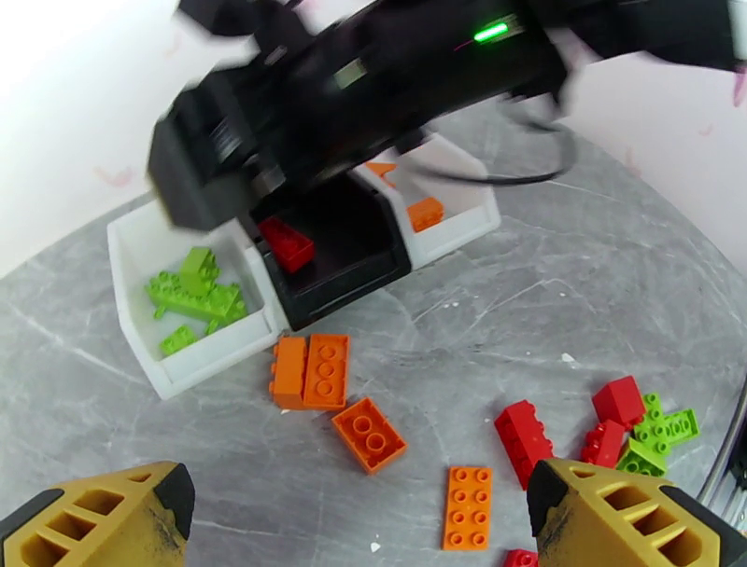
Is it wrong to say the orange brick at pixel x=426, y=213 isn't to the left of the red brick at pixel x=287, y=244?
no
Which side edge of the image does the red brick at pixel x=287, y=244 fail to be nearer to than the orange brick at pixel x=426, y=213, left or right?
right
